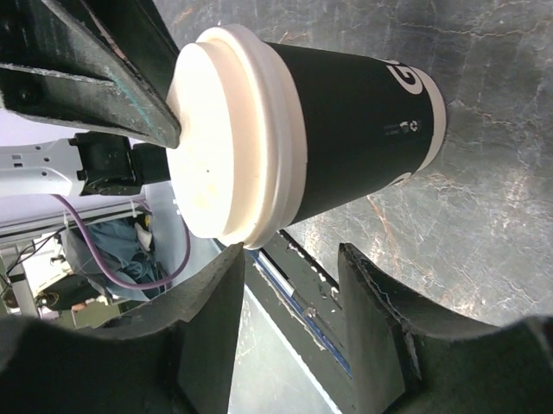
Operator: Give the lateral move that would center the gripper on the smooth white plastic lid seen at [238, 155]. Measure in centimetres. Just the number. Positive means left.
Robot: 1.6
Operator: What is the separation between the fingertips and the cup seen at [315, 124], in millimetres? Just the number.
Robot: 50
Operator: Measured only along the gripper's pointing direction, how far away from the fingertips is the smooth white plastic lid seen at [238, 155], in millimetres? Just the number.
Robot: 8
